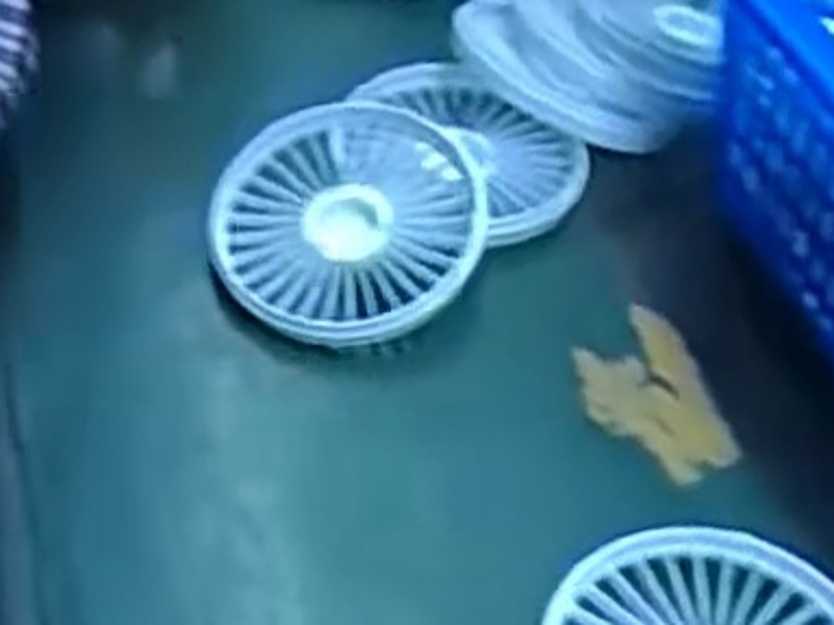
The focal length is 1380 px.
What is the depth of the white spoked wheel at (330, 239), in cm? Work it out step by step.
Endpoints: (206, 224), (489, 224)
Real span ≈ 9.6 cm
Span in pixels = 489 - 206 = 283 px
Depth = focal length * real span / span in pixels = 1380 * 9.6 / 283 = 46.8 cm
